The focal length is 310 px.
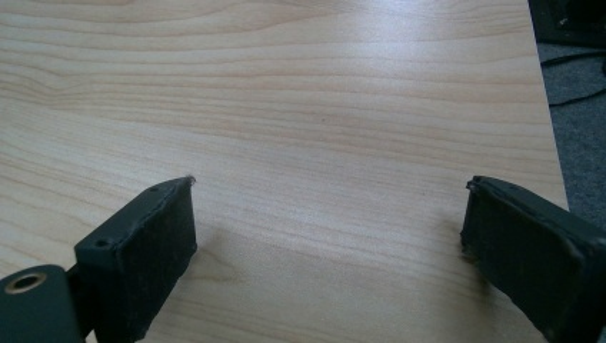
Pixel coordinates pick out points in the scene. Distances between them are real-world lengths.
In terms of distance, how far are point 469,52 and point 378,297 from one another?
0.12 meters

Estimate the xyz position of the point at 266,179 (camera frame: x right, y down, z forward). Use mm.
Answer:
(-13, 3, 114)

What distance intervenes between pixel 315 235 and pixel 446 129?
0.07 m

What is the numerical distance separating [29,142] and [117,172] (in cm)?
4.7

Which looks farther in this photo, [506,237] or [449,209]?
[449,209]

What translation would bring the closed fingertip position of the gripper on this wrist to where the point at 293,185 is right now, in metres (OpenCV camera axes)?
(-0.012, -0.002, 0.000)

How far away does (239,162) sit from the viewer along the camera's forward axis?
0.12 meters

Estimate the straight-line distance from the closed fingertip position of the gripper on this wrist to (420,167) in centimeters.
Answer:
3.5

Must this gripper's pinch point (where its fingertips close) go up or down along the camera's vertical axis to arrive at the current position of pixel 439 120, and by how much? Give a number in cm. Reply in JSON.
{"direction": "up", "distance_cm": 2.6}

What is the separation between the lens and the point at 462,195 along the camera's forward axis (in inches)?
4.21

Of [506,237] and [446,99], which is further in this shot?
[446,99]

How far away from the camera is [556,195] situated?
0.10 m

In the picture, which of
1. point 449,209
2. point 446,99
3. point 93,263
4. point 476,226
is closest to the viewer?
point 93,263

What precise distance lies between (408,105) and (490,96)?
0.112 ft

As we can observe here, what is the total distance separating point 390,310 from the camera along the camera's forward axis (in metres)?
0.09

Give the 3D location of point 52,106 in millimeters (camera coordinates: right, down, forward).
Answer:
(-113, -29, 139)

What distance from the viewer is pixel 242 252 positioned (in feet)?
0.33

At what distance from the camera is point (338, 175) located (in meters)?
0.11

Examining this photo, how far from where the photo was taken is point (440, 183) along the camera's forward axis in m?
0.11

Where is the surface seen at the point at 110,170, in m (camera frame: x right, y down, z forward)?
(-0.075, 0.000, 0.120)

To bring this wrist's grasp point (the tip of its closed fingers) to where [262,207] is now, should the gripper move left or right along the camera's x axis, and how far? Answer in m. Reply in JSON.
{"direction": "left", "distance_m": 0.023}

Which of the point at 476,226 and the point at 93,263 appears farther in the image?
the point at 476,226

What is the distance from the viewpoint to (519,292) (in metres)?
0.07

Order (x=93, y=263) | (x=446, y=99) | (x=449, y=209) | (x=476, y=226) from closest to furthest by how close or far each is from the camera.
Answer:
(x=93, y=263) < (x=476, y=226) < (x=449, y=209) < (x=446, y=99)

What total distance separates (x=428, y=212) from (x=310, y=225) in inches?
1.57

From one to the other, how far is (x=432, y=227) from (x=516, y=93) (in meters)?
0.07

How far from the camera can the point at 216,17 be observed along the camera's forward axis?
0.16 m
